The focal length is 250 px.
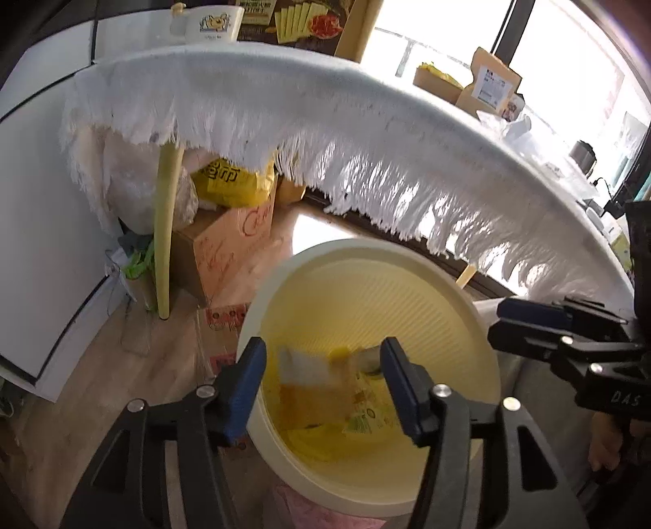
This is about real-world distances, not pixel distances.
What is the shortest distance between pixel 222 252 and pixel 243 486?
64.8 centimetres

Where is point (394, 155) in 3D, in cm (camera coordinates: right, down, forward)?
(5.6, -9.6, 17.3)

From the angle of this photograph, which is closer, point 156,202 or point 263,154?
point 263,154

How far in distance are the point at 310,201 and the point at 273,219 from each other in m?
0.253

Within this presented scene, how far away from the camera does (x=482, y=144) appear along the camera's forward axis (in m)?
0.143

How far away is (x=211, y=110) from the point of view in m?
0.182

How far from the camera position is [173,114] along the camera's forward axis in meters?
0.190

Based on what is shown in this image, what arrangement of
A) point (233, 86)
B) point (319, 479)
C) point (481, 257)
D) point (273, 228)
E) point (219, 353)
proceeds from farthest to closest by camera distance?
point (273, 228) → point (219, 353) → point (481, 257) → point (233, 86) → point (319, 479)

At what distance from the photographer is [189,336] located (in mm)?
667

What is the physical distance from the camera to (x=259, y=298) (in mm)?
164

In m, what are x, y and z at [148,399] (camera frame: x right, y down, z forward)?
(-0.485, 0.339, 0.515)

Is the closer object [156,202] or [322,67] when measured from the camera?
[322,67]

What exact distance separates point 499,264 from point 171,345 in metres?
0.791

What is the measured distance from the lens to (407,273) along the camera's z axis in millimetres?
242

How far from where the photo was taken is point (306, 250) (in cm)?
20.1

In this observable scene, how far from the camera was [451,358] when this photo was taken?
0.223 metres

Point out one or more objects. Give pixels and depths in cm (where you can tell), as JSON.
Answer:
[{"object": "white fringed cloth", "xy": [325, 121], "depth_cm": 17.1}, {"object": "wood floor", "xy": [101, 366]}, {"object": "white tissue box", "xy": [212, 24]}, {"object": "yellow bag", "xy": [236, 181], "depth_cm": 58.9}, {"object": "cream ribbed bin", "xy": [480, 325], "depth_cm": 21.4}]

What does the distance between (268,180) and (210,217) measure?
19.2 cm
